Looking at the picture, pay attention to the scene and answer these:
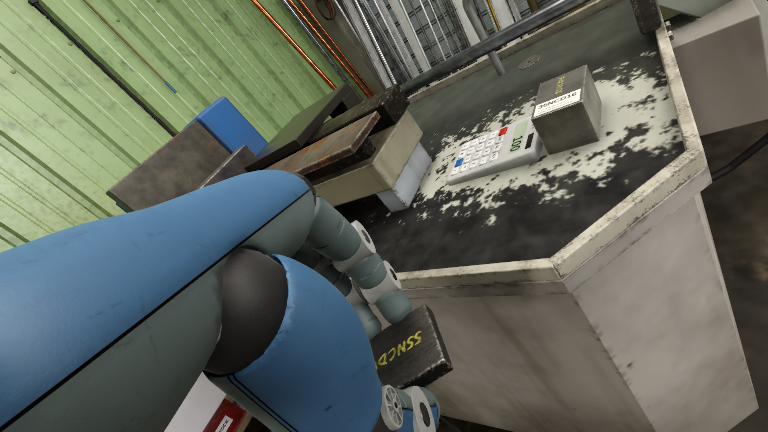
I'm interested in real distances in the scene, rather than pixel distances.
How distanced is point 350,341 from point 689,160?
35.7 centimetres

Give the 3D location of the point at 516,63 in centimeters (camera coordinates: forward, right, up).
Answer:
(78.0, 27.6, 31.8)

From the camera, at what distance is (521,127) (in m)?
0.545

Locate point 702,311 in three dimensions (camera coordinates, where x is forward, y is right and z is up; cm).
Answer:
(44.1, 37.6, -11.3)

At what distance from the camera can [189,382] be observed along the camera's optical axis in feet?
0.290

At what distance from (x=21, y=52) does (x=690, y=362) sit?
2490mm

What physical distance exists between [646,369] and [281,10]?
120.59 inches

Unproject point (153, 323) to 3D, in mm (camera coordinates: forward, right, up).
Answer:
(79, -49, -23)

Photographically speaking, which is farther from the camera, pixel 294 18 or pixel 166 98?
pixel 294 18

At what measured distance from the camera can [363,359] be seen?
0.133 m

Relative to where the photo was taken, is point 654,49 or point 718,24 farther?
point 718,24

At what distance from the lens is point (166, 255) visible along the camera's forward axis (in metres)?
0.091

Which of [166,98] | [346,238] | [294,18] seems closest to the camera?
[346,238]

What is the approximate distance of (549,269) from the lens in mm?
339

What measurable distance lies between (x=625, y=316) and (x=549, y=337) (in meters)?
0.085

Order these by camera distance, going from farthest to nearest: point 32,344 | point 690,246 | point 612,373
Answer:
1. point 612,373
2. point 690,246
3. point 32,344

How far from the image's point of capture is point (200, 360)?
0.092 meters

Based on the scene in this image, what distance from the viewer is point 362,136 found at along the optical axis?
1.793ft

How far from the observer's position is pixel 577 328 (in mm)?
414

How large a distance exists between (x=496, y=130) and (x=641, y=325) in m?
0.329

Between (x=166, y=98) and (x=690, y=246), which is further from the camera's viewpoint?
(x=166, y=98)

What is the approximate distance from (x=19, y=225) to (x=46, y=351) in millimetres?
2085

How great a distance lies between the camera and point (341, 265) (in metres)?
0.255
